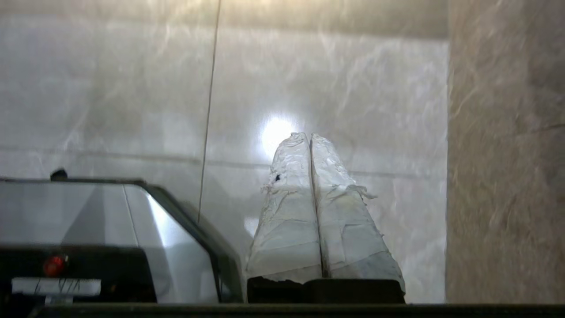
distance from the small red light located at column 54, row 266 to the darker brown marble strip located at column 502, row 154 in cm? 71.3 centimetres
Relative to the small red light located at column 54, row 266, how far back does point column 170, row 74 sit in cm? 25.4 centimetres
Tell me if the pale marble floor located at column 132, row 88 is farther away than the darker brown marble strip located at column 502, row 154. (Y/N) Y
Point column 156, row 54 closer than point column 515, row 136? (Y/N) N
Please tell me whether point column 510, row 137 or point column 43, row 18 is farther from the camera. point column 43, row 18
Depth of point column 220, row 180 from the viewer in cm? 62.3 centimetres
